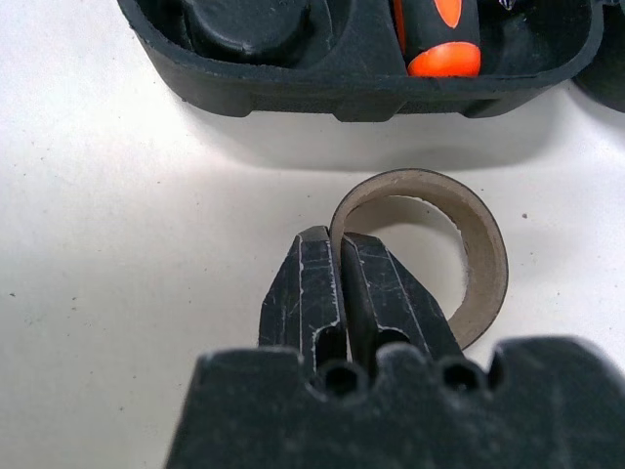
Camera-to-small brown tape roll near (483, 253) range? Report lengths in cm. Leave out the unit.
10.7
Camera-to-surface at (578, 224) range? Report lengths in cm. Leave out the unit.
13.1
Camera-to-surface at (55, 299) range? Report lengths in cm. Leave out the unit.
10.1
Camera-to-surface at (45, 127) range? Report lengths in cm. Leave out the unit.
10.8
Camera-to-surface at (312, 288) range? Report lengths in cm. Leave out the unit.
7.2
